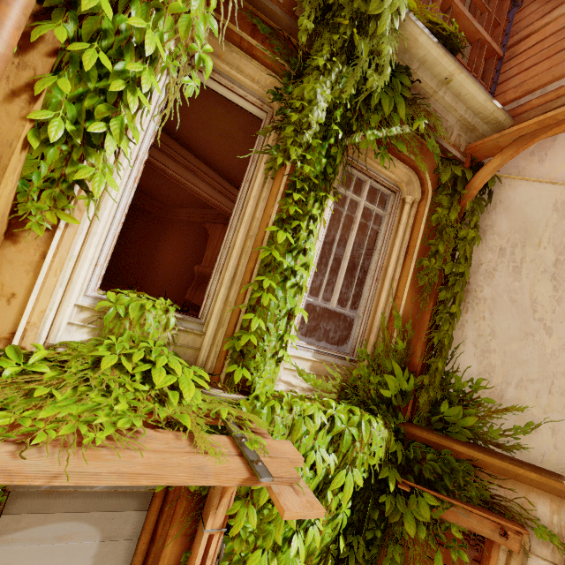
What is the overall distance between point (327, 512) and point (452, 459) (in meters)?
1.72

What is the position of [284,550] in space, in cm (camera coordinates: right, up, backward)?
(2, -282, -297)

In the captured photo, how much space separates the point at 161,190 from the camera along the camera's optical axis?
33.0 feet

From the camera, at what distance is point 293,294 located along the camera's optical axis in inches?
125

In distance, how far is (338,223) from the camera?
8.20m

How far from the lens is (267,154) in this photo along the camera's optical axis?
307 centimetres

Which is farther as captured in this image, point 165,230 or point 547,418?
point 165,230

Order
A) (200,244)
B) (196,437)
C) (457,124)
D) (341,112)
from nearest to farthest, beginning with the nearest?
(196,437) → (341,112) → (457,124) → (200,244)

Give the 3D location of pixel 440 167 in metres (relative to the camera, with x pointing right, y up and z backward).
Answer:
(2.24, 1.63, -3.99)

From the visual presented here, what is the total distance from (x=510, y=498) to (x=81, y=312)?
208 inches

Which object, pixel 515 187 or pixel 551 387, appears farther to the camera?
pixel 515 187

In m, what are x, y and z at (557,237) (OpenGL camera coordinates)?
(3.87, 0.63, -3.98)

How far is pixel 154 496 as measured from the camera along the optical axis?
2.83m

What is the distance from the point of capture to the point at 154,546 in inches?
109

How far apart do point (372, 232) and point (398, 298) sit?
4509mm

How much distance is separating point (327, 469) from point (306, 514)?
1688mm

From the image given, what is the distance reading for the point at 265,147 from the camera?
3.06 metres

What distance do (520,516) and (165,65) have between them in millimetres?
6072

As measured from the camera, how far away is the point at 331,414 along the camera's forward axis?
3158 mm

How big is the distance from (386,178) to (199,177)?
458 centimetres

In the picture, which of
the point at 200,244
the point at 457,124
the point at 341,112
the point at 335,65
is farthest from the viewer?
the point at 200,244

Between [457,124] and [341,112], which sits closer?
[341,112]

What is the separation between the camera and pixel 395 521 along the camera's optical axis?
3576mm
